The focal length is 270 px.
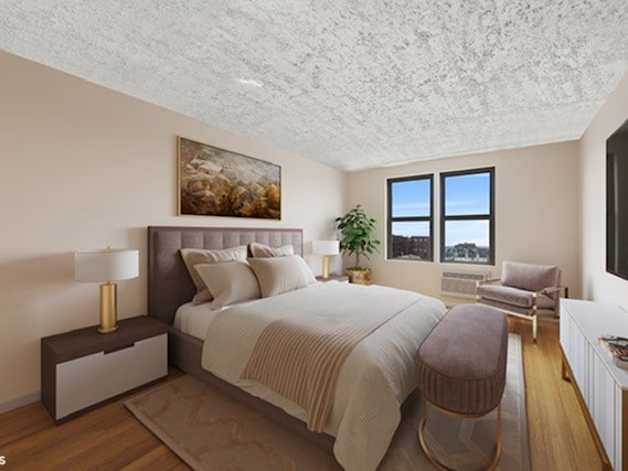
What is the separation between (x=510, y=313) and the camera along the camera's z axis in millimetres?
3458

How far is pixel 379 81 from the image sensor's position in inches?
89.5

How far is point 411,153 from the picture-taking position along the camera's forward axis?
4333 mm

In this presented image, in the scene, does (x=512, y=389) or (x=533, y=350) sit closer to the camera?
(x=512, y=389)

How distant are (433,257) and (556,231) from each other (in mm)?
1677

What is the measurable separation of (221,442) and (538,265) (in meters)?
4.27

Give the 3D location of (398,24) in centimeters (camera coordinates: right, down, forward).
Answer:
(52, -129, 167)

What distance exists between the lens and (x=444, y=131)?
3403 mm

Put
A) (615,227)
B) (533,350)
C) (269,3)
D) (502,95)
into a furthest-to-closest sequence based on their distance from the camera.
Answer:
(533,350), (502,95), (615,227), (269,3)

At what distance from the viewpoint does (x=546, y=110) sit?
284cm

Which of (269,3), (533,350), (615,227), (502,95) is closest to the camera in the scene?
(269,3)

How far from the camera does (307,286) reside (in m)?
3.18

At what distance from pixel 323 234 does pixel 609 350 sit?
3.95 metres

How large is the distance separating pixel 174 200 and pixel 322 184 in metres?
2.75

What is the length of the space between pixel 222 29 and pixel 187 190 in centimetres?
170

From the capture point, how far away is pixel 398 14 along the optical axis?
159 cm

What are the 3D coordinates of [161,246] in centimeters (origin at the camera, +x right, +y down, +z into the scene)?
(-151, 11, 264)

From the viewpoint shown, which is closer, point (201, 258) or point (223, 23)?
point (223, 23)

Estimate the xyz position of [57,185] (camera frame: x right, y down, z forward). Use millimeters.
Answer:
(-2029, -393, 2097)

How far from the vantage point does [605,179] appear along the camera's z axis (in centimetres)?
249

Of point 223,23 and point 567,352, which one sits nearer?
point 223,23

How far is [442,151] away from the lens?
13.9 feet

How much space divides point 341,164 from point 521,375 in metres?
3.86
